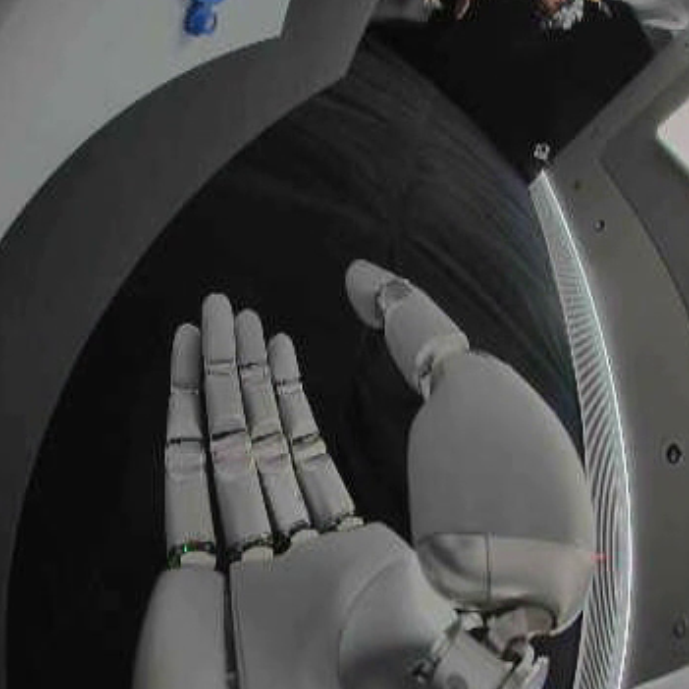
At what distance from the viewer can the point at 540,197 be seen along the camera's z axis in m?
2.345

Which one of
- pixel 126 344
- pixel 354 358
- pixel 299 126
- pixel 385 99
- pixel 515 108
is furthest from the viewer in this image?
pixel 515 108

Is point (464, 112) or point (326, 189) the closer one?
point (326, 189)

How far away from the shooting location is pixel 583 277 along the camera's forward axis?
1.877 meters

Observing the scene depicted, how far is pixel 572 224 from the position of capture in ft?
6.797

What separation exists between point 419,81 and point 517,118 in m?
1.249

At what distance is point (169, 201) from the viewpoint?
0.242 m

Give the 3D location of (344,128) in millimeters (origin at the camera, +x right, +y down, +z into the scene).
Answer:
(-12, -801, 1084)

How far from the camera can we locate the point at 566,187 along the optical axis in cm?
217.1

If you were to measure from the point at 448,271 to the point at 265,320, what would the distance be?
0.806 meters

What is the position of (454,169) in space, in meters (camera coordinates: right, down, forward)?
(0.694, -0.927, 1.501)

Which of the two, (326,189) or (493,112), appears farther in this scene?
(493,112)

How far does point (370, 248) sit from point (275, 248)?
33.1 cm

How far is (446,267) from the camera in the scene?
107.3cm

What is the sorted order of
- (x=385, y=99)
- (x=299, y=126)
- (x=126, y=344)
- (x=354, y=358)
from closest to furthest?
(x=126, y=344)
(x=354, y=358)
(x=299, y=126)
(x=385, y=99)

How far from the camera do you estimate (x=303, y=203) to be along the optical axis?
812 millimetres

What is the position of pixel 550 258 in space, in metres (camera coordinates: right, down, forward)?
(1.959, -0.716, 2.026)

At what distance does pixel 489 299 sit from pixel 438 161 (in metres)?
0.774

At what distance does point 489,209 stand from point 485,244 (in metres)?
0.411

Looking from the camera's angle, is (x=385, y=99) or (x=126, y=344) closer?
(x=126, y=344)

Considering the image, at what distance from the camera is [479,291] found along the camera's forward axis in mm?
1153

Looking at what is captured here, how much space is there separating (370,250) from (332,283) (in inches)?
8.32

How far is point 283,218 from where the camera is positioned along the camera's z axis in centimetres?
75.3
